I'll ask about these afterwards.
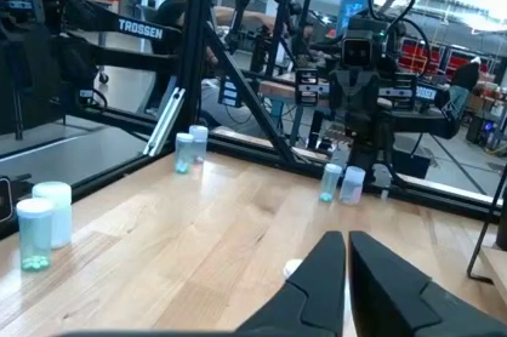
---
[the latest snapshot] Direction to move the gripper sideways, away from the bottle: right.
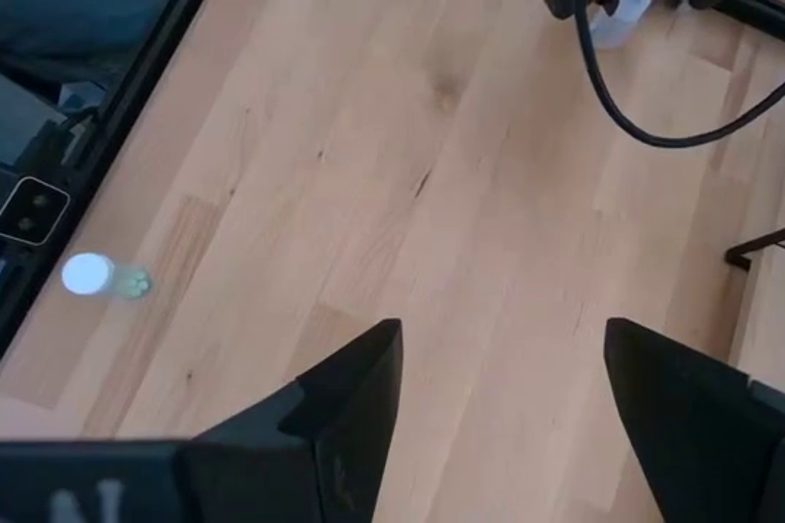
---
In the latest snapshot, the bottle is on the left.
